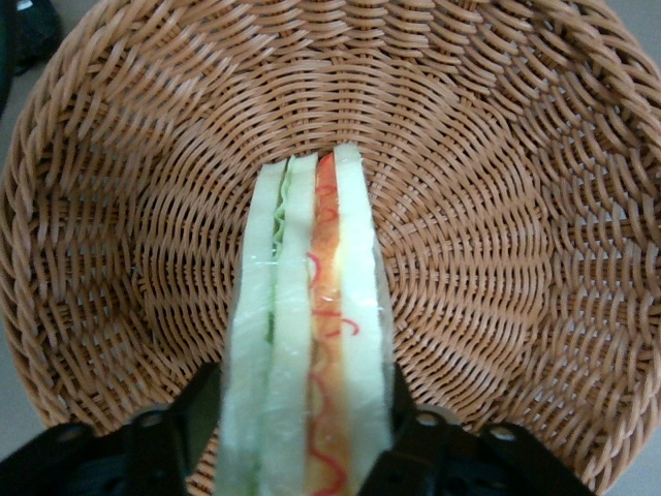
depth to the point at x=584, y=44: 6in
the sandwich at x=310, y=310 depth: 6in
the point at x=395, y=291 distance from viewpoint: 8in
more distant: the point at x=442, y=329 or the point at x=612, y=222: The point at x=442, y=329
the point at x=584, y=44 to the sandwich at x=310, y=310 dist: 6in
